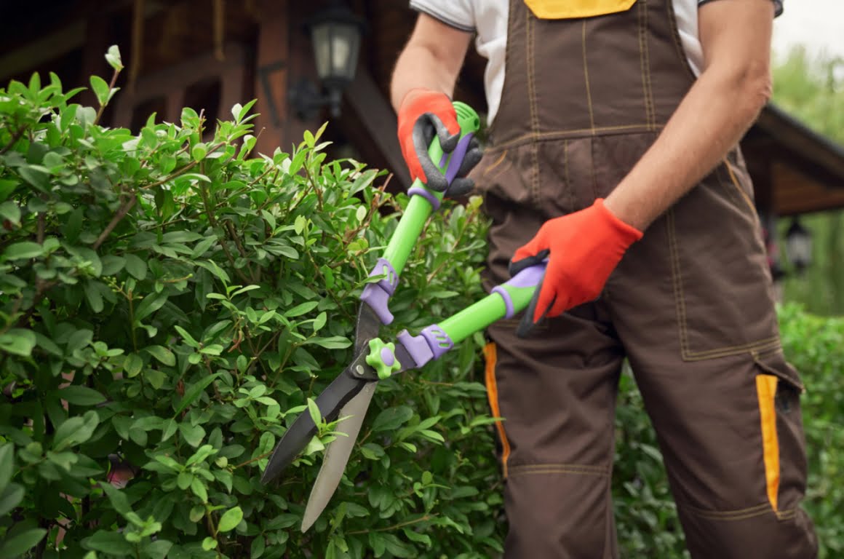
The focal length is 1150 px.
Q1. nearer the camera? the green tool shaft near (420, 203) or point (634, 425)
A1. green tool shaft near (420, 203)

Q2. What is the true 3D distance from the red gardening glove near (575, 258) to the hedge shears near (407, 344)? Measure in feet.
A2. 0.7

Q3. what is distance of the red gardening glove near (575, 258) to the camera
Measure in feet.
A3. 4.3

Q4. Find out if the hedge shears is farther than 5.9ft from the camera
Reply YES or NO.
A4. NO

Q5. Is point (595, 42) or point (127, 415) the nearer one?
A5. point (127, 415)

